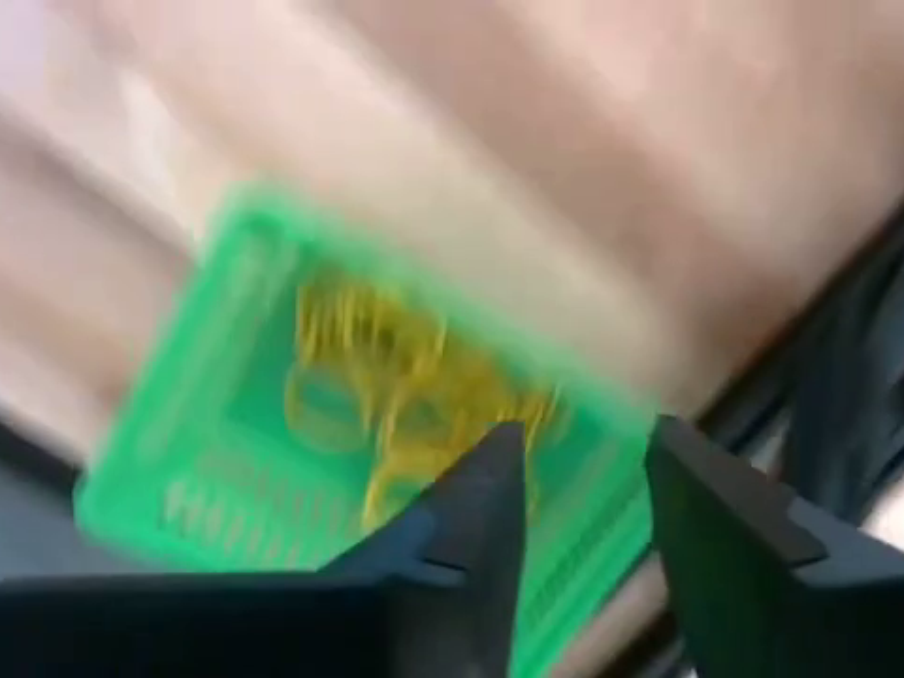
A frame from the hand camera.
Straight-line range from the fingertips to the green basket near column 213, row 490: 156 millimetres.
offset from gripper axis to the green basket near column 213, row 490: Left: 119 millimetres / down: 64 millimetres.
